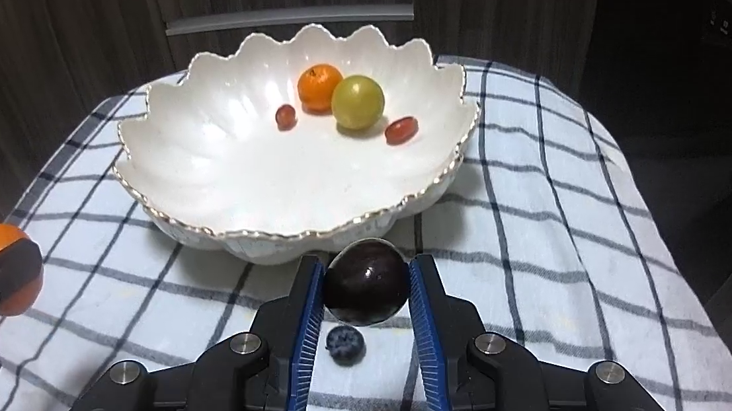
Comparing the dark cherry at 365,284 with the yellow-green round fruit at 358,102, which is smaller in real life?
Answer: The dark cherry.
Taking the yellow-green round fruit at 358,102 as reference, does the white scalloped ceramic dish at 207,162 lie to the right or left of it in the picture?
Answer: Left.
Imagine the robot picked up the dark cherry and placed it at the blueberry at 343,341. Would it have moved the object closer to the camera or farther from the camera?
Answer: Farther.
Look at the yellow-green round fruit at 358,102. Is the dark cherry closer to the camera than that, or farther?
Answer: Closer.
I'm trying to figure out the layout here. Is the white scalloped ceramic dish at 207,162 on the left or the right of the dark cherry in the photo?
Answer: Left.
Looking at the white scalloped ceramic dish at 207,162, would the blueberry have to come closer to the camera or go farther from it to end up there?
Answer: Farther.
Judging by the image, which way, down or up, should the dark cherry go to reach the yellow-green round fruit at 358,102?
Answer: Up.
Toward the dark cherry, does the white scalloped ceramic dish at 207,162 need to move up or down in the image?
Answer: Down.
